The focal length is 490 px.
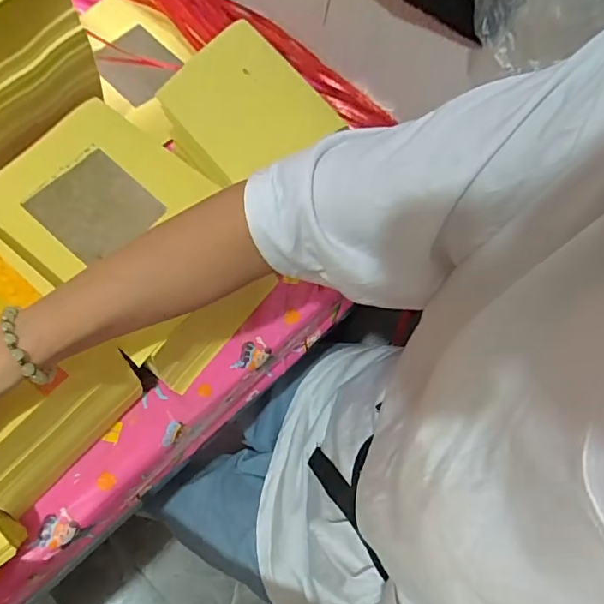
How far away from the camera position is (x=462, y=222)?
292 millimetres

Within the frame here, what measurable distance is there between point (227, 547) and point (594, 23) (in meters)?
0.596

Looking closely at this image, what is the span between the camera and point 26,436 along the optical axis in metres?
0.329

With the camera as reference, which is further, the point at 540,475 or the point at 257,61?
the point at 257,61

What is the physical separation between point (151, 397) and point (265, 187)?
9.34 inches

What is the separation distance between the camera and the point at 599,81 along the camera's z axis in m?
0.249

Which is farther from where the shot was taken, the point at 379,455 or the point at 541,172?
the point at 379,455

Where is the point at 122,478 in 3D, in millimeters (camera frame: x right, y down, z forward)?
(-168, 165, 409)

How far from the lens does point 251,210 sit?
0.325 m

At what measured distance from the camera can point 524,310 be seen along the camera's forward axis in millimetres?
260

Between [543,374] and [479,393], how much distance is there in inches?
1.75

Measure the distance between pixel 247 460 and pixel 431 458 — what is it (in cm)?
40.2

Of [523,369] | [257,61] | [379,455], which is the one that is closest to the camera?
[523,369]

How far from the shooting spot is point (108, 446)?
42.1cm

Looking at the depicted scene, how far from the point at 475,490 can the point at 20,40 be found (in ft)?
1.638

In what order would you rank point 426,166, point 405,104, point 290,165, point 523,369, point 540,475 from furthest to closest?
point 405,104
point 290,165
point 426,166
point 523,369
point 540,475

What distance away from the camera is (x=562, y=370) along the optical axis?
0.227 m

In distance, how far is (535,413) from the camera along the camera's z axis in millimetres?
232

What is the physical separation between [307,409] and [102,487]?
0.299m

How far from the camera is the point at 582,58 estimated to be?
10.15 inches

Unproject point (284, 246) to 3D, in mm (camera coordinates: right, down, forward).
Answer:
(-16, -31, 329)

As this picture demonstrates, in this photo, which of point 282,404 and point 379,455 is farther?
point 282,404

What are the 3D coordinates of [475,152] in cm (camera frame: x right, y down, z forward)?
(8.0, -6.7, 27.3)
